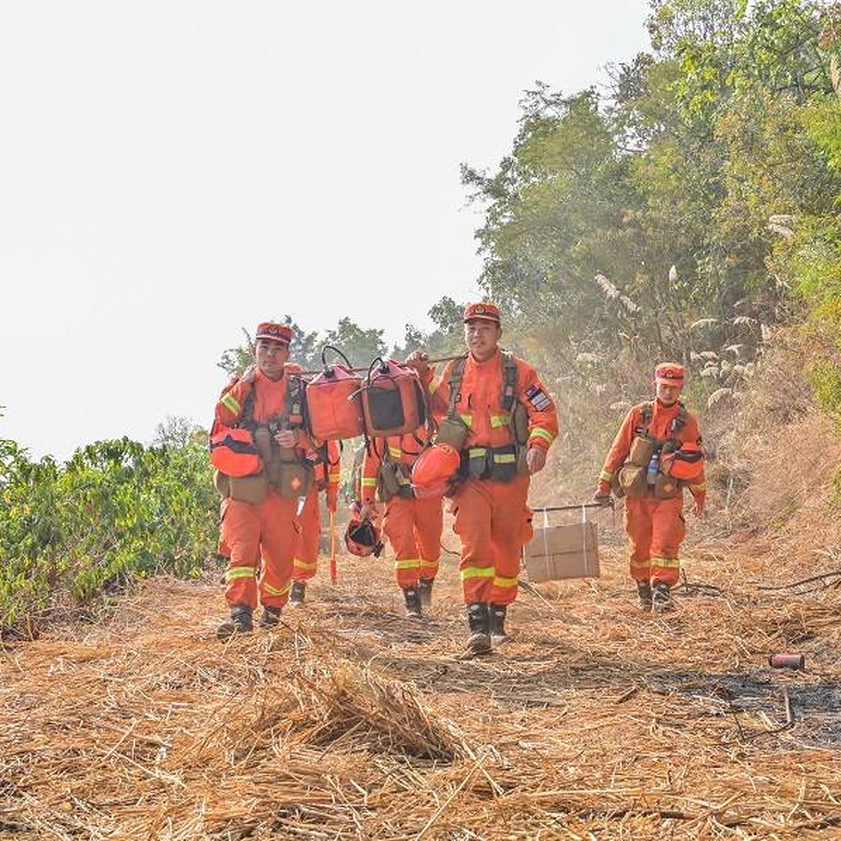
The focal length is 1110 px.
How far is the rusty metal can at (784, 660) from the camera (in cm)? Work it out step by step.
Endpoints: (767, 661), (804, 661)
Physical size ≈ 20.2 cm
Size in pixels = 804 - 767 = 37 px
Distance from the camera = focal length × physical size / size in pixels = 1110 × 20.2 / 37 = 606.0 cm
